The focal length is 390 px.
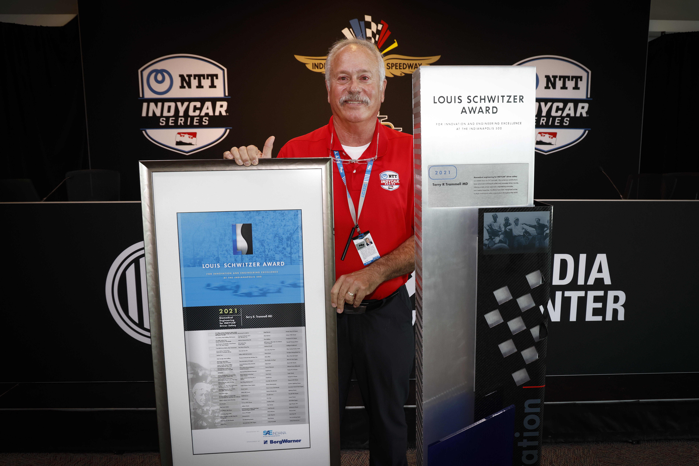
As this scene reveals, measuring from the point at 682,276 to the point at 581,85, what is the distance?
360 centimetres

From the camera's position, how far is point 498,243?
0.77 metres

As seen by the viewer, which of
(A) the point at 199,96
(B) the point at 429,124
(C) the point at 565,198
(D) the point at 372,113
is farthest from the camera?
(A) the point at 199,96

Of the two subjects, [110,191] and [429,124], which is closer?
[429,124]

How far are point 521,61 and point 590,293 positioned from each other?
3543 mm

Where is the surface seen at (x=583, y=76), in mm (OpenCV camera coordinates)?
(2662, -1785, 4492)

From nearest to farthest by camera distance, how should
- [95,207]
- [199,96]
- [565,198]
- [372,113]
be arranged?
[372,113] → [95,207] → [565,198] → [199,96]

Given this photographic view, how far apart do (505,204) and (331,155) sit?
0.65 metres

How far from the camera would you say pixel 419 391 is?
34.5 inches

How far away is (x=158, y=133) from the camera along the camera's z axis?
4.40m

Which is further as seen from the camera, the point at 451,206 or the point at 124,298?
the point at 124,298

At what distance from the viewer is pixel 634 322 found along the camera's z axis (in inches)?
67.0

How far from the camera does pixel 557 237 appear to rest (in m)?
1.66

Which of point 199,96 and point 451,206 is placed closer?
point 451,206

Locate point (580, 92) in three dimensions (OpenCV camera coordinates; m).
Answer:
(2.64, -1.60, 4.51)

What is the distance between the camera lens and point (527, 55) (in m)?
4.39

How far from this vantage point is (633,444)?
1.74 meters

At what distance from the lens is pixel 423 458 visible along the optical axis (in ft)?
2.88

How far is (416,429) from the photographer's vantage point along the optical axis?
112 cm

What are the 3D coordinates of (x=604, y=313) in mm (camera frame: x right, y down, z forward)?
(1100, 346, 1701)

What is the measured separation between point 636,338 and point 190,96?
4.39m

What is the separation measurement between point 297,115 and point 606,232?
3.43m

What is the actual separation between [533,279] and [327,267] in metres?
0.42
